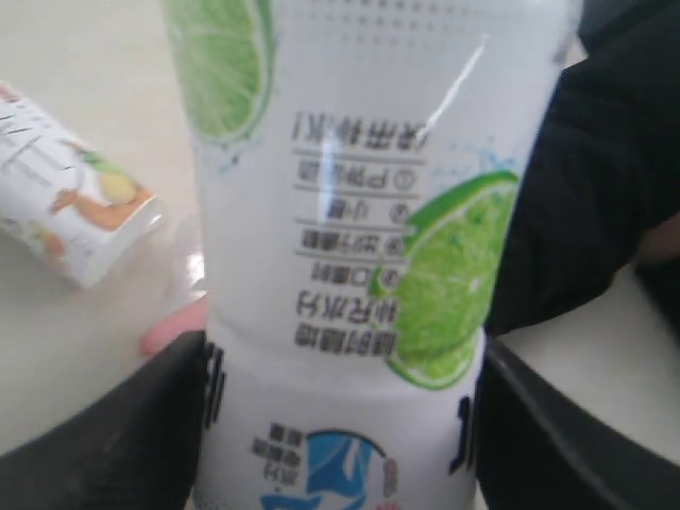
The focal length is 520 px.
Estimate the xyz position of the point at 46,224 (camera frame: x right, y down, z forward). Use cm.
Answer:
(-15.8, -0.4, 28.6)

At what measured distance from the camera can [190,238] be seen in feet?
1.220

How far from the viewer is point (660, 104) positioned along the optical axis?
1.278 feet

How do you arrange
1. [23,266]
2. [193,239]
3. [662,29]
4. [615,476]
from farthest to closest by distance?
[662,29]
[193,239]
[23,266]
[615,476]

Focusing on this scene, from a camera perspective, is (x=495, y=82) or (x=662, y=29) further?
(x=662, y=29)

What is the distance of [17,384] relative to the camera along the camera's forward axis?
0.305 meters

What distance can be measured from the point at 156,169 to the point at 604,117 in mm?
336

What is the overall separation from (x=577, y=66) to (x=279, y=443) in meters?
0.462

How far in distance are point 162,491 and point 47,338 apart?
10.73 inches

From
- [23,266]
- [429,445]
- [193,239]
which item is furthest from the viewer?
[193,239]

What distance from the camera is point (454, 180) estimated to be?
0.073 meters

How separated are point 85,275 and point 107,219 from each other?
36 mm

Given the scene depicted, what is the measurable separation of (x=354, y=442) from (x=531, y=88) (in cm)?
6.0

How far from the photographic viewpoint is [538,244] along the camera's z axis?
0.358 meters

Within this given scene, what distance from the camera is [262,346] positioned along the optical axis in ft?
0.269

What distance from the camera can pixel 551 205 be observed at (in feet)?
1.196

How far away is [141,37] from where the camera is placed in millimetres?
407

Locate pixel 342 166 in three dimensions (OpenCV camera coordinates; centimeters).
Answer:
(0.1, -0.9, 6.9)

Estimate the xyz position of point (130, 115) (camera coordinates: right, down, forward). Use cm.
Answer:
(-15.1, -8.5, 38.3)

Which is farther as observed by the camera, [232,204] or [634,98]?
[634,98]

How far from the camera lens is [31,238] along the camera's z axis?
0.962 feet

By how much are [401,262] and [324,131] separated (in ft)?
0.071

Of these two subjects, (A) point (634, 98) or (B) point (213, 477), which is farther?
(A) point (634, 98)
